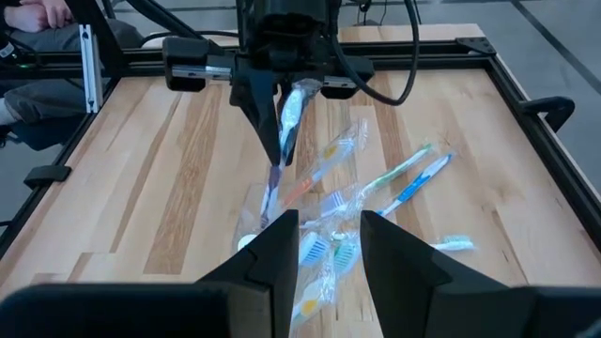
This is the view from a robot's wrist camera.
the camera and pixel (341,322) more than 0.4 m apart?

no

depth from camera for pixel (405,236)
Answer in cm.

approximately 8.1 cm

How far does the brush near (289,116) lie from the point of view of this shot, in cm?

approximately 24.6 cm

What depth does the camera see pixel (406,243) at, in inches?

approximately 3.0 in

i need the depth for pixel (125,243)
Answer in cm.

approximately 37.7 cm

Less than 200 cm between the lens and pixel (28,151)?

yes

